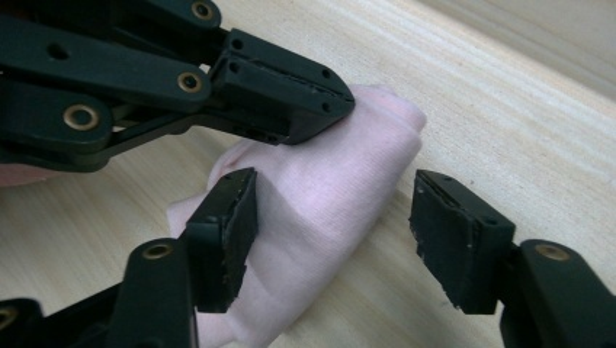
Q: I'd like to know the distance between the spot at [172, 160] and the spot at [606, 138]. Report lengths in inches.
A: 6.4 inches
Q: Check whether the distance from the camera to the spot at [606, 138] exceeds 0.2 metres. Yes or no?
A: no
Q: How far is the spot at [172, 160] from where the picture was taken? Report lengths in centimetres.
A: 13.5 centimetres
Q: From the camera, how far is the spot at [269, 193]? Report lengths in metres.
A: 0.091 metres
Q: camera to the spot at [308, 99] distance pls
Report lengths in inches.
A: 3.3 inches
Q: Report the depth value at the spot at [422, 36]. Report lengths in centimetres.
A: 12.8 centimetres
